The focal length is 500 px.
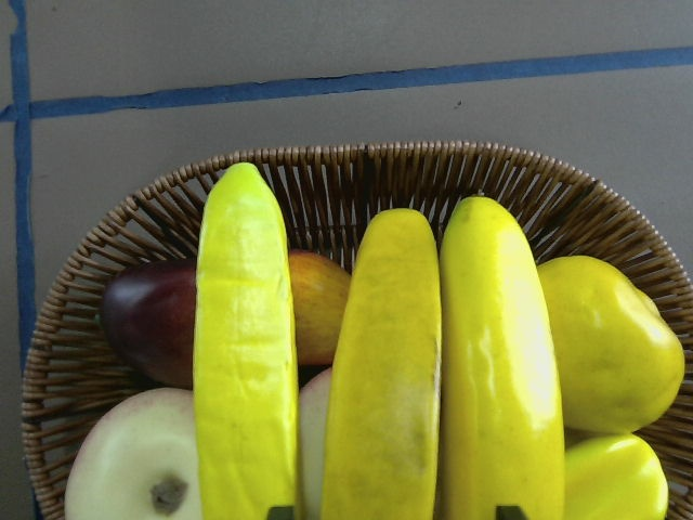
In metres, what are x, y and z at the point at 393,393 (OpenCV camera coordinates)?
(0.015, 0.044, 0.164)

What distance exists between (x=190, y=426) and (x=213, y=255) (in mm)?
70

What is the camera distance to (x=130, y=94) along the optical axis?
27.8 cm

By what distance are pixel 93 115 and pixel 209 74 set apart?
0.068 metres

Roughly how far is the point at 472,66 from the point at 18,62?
25.4cm

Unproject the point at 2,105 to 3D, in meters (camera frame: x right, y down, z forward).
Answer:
(-0.192, -0.085, 0.278)

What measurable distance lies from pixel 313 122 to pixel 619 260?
0.171 m

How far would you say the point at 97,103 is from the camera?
277mm

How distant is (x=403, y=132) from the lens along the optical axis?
10.85 inches

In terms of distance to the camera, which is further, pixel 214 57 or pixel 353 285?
pixel 214 57

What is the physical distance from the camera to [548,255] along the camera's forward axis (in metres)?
0.257

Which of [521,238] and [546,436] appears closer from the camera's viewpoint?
[546,436]

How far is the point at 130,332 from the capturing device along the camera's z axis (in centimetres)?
21.4

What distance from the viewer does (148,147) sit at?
27.6cm

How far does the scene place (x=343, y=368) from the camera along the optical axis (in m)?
0.174

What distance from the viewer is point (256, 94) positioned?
277 mm

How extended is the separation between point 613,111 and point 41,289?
328 mm

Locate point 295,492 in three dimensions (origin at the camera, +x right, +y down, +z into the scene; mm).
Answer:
(-17, 76, 162)

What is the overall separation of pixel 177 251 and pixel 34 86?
0.433 feet

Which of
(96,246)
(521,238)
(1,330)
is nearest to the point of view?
(521,238)

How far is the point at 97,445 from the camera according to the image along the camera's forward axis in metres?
0.198

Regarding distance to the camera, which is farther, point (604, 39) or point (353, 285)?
point (604, 39)

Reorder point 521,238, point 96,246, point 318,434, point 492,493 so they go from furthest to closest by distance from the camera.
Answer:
1. point 96,246
2. point 521,238
3. point 318,434
4. point 492,493
